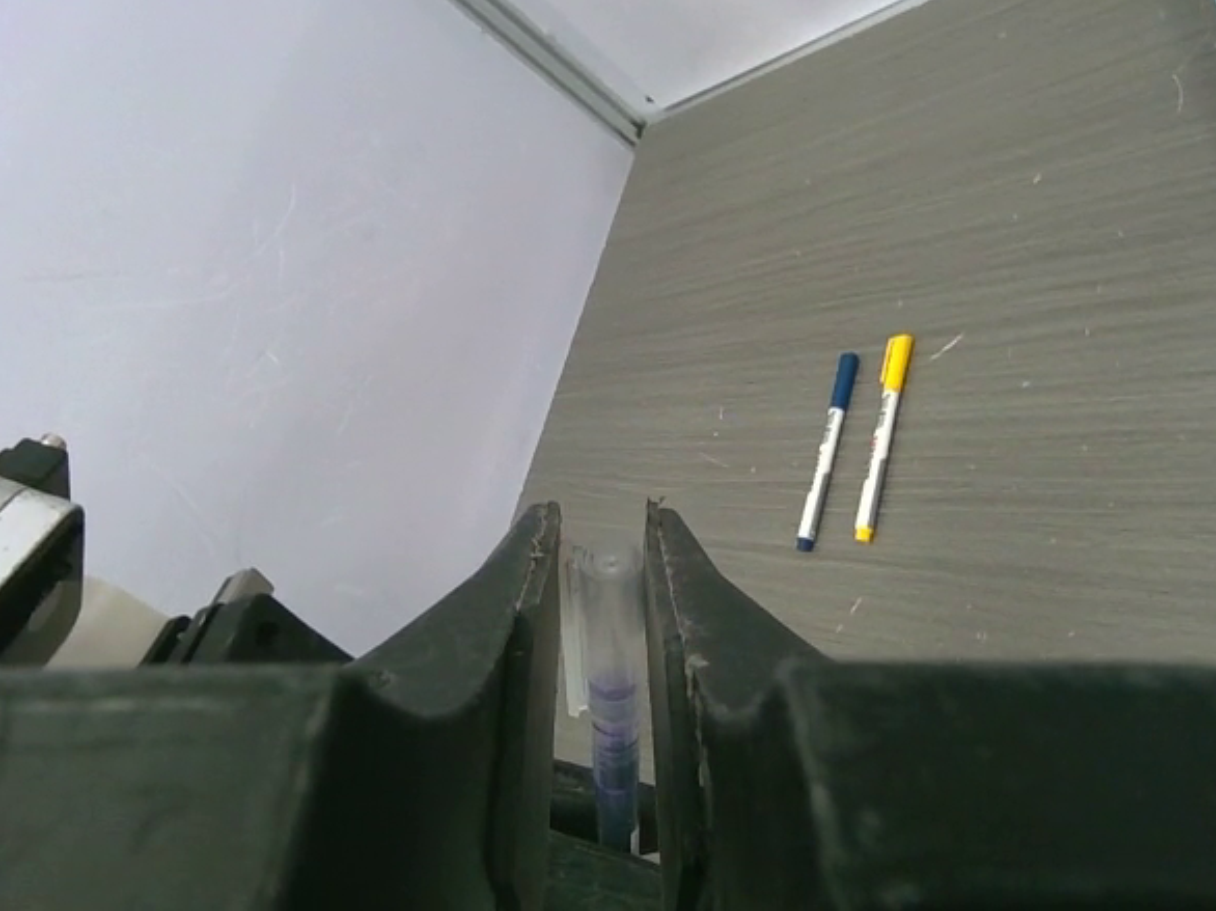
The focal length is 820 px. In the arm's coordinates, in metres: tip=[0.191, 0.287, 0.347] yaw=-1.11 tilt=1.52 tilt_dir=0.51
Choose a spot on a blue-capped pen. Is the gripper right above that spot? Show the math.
Blue-capped pen: at (849, 362)
Spot straight below the gripper: (1161, 790)
Gap right in the image ~ -0.089 m
Gap up in the image ~ 0.282 m
Image right, in the arm's axes = (cos(yaw), sin(yaw)) = (cos(-1.11), sin(-1.11)) = (0.445, -0.896)
Image up, in the arm's axes = (-sin(yaw), cos(yaw)) = (0.896, 0.445)
Move = gap right * image right + gap up * image up = -0.089 * (0.445, -0.896) + 0.282 * (0.896, 0.445) = (0.213, 0.205) m
New position = tip + move = (0.191, 0.287) + (0.213, 0.205) = (0.404, 0.492) m
Length of the move = sqrt(0.213**2 + 0.205**2) = 0.296 m
Lined up (within 0.02 m)? 0.296 >= 0.02, so no
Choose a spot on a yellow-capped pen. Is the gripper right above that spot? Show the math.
Yellow-capped pen: at (899, 345)
Spot straight below the gripper: (1161, 790)
Gap right in the image ~ -0.052 m
Gap up in the image ~ 0.273 m
Image right, in the arm's axes = (cos(yaw), sin(yaw)) = (cos(-1.11), sin(-1.11)) = (0.445, -0.896)
Image up, in the arm's axes = (-sin(yaw), cos(yaw)) = (0.896, 0.445)
Move = gap right * image right + gap up * image up = -0.052 * (0.445, -0.896) + 0.273 * (0.896, 0.445) = (0.221, 0.168) m
New position = tip + move = (0.191, 0.287) + (0.221, 0.168) = (0.412, 0.455) m
Length of the move = sqrt(0.221**2 + 0.168**2) = 0.278 m
Lined up (within 0.02 m)? 0.278 >= 0.02, so no
